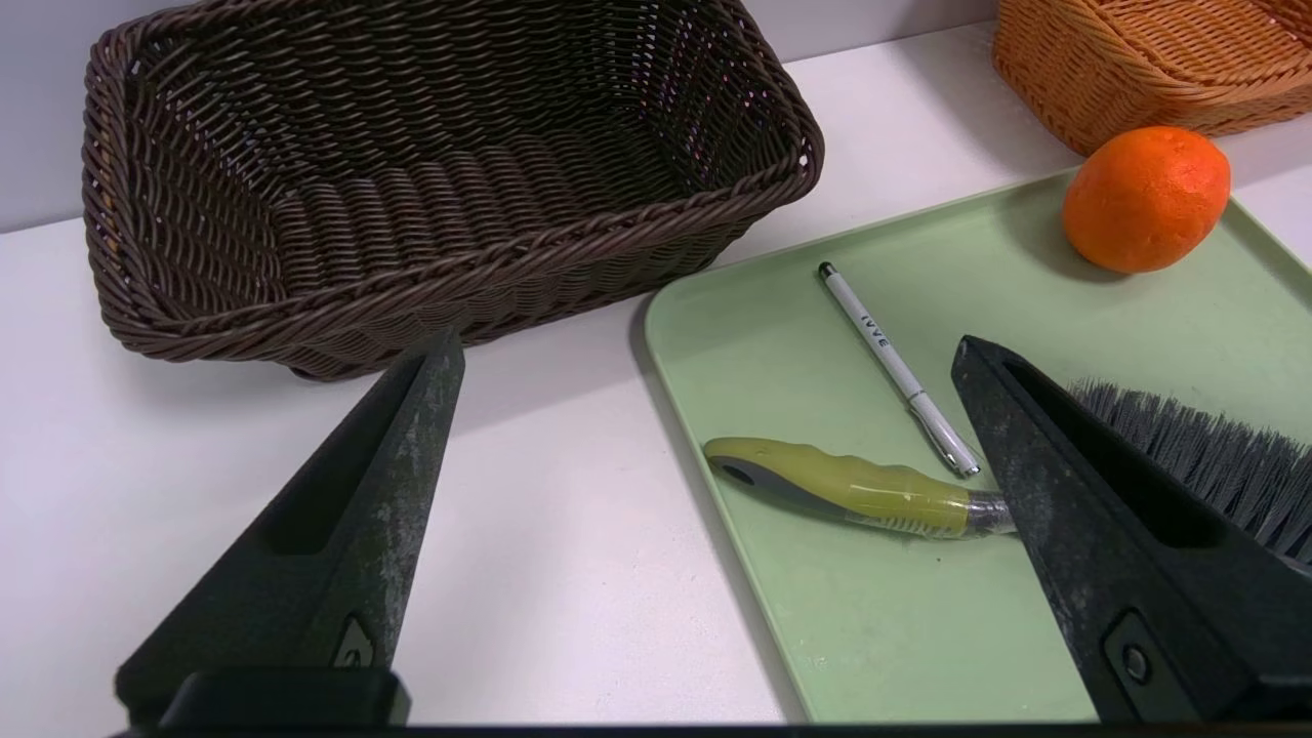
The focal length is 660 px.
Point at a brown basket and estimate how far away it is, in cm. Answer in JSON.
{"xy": [384, 170], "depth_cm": 39.5}
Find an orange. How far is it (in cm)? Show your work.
Position in the image: (1150, 188)
Edge pixels: (1097, 149), (1194, 246)
Apparent size = √((1194 - 1097)² + (246 - 149)²) = 137 px
Actual size ≈ 7.1 cm
Depth = focal length · actual size / apparent size = 660 · 7.1 / 137 = 34.2 cm
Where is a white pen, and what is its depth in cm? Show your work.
Position in the image: (958, 457)
Edge pixels: (819, 267), (971, 473)
Apparent size = √((971 - 819)² + (473 - 267)²) = 256 px
Actual size ≈ 13.6 cm
Depth = focal length · actual size / apparent size = 660 · 13.6 / 256 = 35.1 cm
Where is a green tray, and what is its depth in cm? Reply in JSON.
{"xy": [908, 618], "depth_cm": 28.8}
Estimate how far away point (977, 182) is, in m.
0.42
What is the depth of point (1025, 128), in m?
0.45
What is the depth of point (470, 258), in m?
0.26
